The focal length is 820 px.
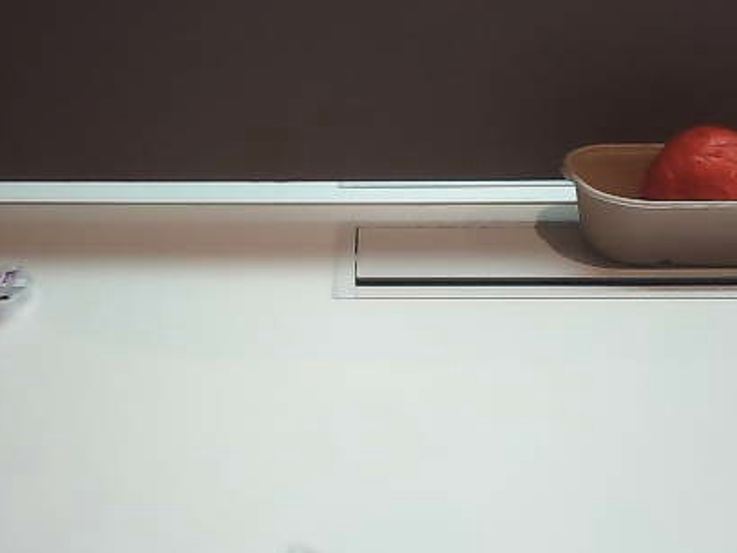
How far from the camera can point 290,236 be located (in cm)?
58.1

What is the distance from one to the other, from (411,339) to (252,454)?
0.13 m

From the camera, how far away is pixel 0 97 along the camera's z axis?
0.59 meters

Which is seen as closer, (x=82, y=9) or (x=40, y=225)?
(x=82, y=9)

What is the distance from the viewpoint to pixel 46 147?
607mm

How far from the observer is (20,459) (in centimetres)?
36.2

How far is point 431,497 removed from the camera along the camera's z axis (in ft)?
1.11

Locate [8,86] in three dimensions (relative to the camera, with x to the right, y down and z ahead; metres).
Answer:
(-0.255, -0.134, 0.584)

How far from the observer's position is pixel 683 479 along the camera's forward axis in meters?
0.35

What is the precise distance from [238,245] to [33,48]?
0.20 metres

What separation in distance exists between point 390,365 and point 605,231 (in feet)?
0.60

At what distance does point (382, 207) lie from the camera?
630 millimetres

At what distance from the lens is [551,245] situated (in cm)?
56.7

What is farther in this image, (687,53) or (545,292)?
(687,53)

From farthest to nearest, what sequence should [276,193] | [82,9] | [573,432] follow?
[276,193] > [82,9] > [573,432]

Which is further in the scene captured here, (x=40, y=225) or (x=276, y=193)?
(x=276, y=193)

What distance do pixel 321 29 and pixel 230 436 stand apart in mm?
306

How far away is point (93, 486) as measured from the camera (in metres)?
0.35

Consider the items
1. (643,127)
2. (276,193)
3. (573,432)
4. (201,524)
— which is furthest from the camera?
(276,193)

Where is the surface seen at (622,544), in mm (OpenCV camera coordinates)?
(98, 104, 317)

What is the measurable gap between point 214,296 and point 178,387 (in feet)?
0.32

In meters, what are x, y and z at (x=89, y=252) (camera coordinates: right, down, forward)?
(-0.190, -0.016, 0.557)

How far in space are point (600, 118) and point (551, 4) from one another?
8.9cm
